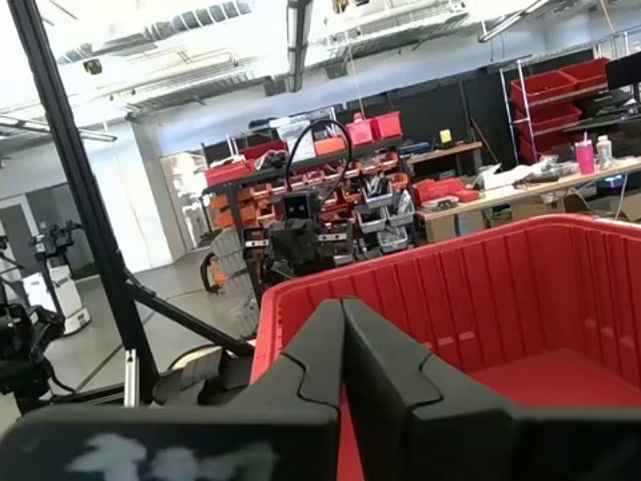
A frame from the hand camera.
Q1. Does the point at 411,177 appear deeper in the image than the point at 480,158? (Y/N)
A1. N

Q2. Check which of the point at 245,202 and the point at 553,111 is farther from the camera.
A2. the point at 553,111

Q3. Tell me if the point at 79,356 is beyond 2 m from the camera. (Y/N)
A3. Y

